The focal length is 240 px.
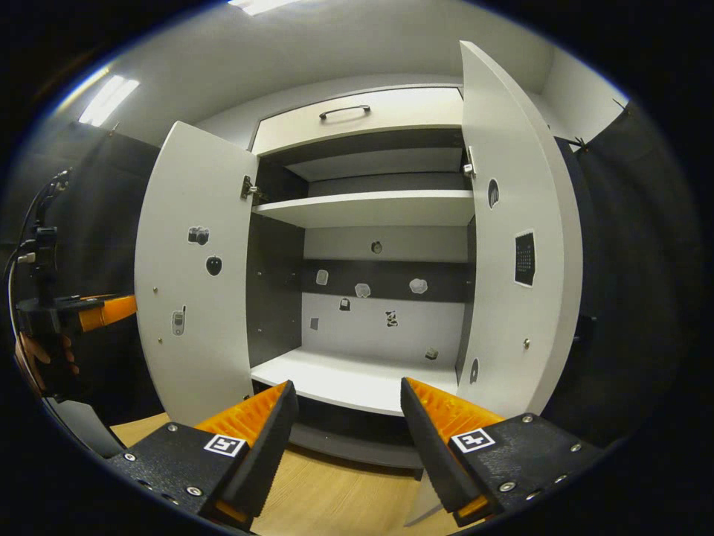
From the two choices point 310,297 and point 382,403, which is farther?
point 310,297

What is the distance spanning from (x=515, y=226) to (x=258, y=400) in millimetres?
237

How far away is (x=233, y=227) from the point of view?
49.6cm

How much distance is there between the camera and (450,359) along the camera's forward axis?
641mm

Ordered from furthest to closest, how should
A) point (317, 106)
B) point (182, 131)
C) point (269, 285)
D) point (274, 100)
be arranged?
1. point (274, 100)
2. point (269, 285)
3. point (317, 106)
4. point (182, 131)

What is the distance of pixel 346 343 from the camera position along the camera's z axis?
740mm

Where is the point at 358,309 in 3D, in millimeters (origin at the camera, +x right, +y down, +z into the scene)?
(7, 146, 731)

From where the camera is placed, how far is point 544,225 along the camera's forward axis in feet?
0.36

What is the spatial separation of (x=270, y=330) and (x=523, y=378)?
2.155 ft

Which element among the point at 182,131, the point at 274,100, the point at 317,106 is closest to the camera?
the point at 182,131

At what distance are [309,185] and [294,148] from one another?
276 mm

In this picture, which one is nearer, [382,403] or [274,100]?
[382,403]

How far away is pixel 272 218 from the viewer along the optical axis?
62.9 centimetres

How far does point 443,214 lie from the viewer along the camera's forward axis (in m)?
0.51

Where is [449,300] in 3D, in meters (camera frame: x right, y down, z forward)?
(0.269, 0.105, 0.648)

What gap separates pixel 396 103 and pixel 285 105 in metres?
1.55

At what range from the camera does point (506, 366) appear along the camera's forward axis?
0.16 metres

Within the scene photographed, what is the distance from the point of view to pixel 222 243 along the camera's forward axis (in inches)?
18.61

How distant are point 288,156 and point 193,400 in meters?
0.72

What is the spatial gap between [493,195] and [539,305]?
0.18m

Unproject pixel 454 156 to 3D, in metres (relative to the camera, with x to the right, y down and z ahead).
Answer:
(0.251, -0.319, 0.507)

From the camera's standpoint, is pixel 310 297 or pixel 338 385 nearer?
pixel 338 385

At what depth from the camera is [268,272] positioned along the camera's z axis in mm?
630
